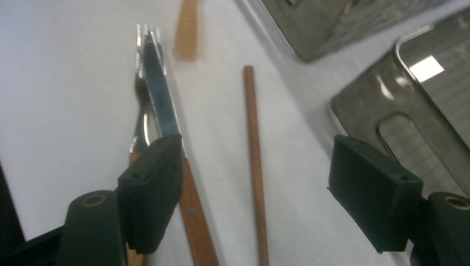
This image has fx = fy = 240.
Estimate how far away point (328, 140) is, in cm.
19.7
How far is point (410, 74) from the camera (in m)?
0.126
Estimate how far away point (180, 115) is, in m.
0.191
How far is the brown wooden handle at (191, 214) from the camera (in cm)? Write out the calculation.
Actual size: about 1.4 cm
Edge pixels: (183, 217), (203, 211)
Apparent size = sqrt((203 - 183)^2 + (217 - 211)^2) = 21 px
Distance = focal length * actual size / apparent size = 240 * 1.4 / 21 = 16.0 cm
